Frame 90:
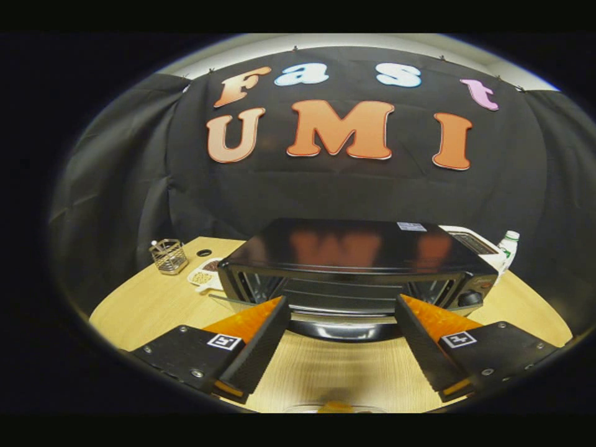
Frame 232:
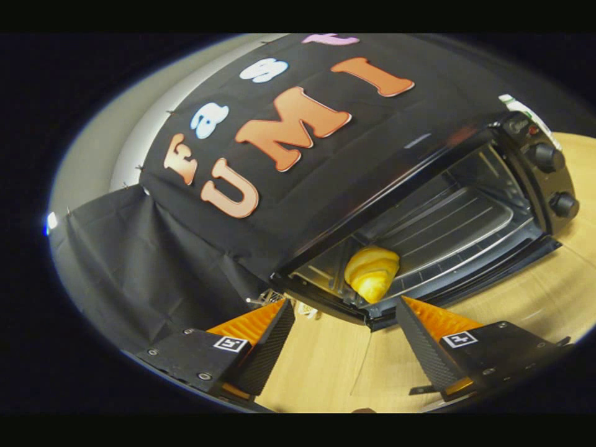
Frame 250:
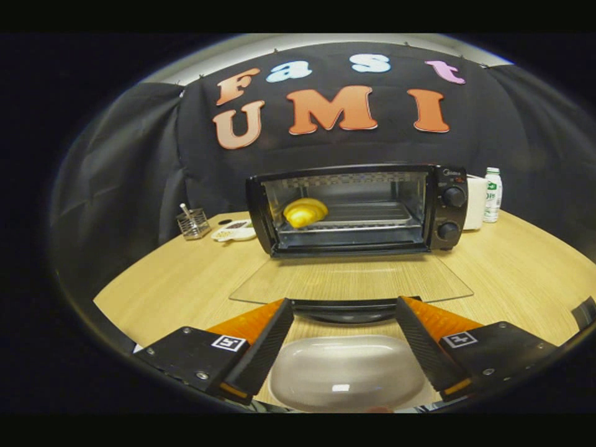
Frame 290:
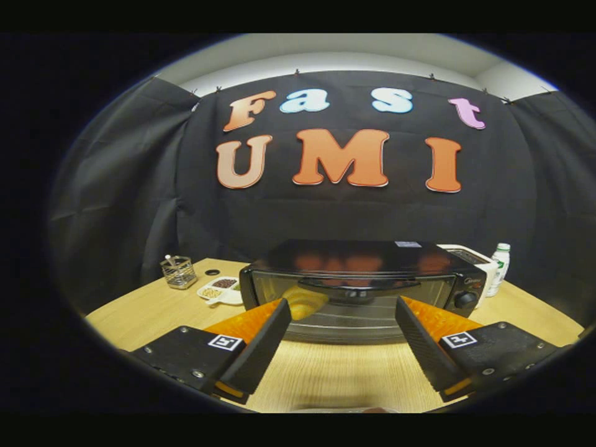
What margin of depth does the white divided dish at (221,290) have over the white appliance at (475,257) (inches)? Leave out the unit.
7.9
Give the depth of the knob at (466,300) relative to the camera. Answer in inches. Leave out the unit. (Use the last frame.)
7.0
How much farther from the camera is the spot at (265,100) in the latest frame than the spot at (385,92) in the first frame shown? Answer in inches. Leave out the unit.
11.0
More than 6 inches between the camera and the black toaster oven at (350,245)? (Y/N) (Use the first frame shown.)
Y
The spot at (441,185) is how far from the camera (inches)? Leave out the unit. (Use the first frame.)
21.9
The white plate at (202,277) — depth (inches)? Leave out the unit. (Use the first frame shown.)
19.0
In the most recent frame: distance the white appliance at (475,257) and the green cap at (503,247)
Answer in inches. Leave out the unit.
3.8
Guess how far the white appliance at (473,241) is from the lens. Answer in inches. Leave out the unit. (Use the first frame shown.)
12.0
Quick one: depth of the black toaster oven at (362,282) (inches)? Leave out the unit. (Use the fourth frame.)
8.9
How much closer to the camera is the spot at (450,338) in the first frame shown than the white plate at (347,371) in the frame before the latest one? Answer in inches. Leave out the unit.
2.9
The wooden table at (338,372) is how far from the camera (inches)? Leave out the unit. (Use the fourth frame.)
8.7
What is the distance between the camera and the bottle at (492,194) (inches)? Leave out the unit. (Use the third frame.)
12.6
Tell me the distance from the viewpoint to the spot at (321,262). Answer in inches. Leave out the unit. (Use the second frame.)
10.5
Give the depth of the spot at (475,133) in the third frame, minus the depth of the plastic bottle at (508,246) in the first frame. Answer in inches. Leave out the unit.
9.8
